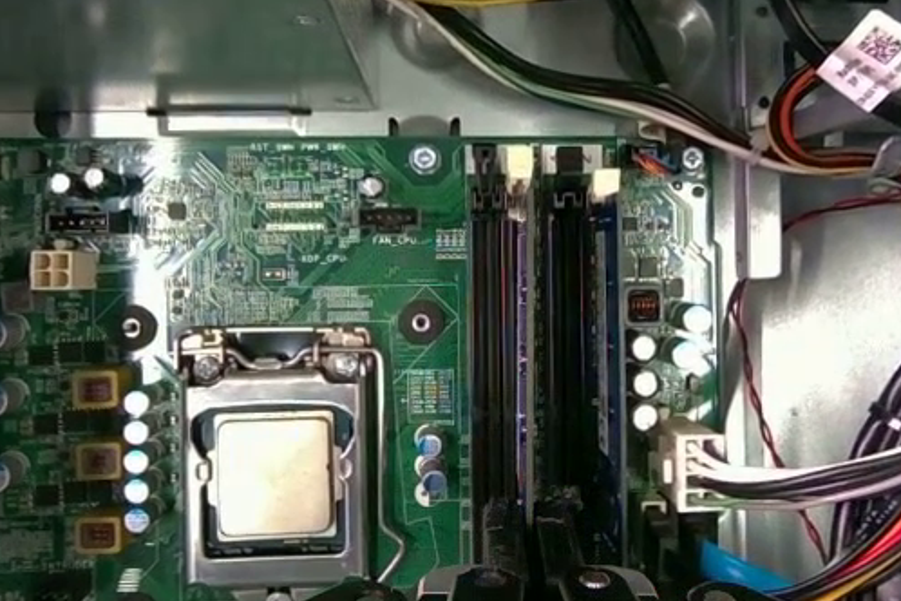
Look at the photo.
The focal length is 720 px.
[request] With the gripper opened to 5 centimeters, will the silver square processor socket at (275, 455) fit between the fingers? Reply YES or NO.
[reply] YES
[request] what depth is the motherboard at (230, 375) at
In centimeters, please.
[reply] 18.4 centimeters
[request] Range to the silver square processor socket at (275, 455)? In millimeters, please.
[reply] 183 millimeters
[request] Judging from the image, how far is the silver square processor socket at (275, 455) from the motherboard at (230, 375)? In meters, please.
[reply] 0.023 meters
